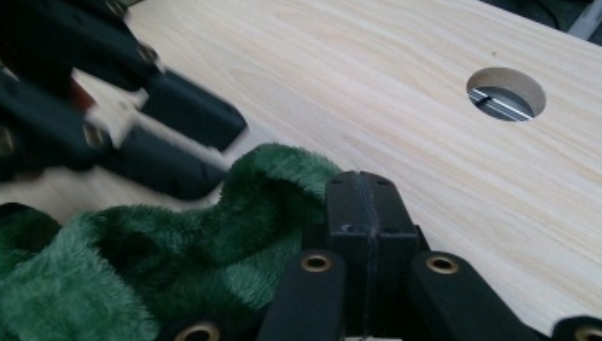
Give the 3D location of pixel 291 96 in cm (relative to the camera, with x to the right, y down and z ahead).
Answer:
(-0.6, -4.9, 25.2)

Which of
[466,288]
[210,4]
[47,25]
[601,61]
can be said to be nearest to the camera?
[466,288]

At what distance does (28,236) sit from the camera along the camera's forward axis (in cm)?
16.2

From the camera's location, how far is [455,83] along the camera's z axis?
0.810ft

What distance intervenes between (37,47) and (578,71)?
0.990 feet

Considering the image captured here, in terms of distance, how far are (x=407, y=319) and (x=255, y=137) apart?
176 mm

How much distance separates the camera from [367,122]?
0.767 ft

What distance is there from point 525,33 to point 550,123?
0.088 meters

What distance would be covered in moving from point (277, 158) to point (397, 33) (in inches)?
7.88

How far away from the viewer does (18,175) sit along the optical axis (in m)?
0.112

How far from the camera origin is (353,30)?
285 mm

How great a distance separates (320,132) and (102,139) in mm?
135

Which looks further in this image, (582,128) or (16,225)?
(582,128)

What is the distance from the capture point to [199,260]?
14.1cm

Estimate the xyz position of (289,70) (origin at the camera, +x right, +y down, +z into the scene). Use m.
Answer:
(-0.007, -0.071, 0.266)

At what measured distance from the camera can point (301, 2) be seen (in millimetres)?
311

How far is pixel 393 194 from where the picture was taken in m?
0.091

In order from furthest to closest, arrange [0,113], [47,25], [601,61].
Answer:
[601,61], [47,25], [0,113]

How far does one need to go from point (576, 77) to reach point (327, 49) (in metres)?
0.170

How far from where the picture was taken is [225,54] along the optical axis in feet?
0.921

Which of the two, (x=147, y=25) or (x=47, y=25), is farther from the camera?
(x=147, y=25)

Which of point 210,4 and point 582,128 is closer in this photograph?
point 582,128

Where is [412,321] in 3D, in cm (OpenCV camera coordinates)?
(2.1, 2.9, 7.0)
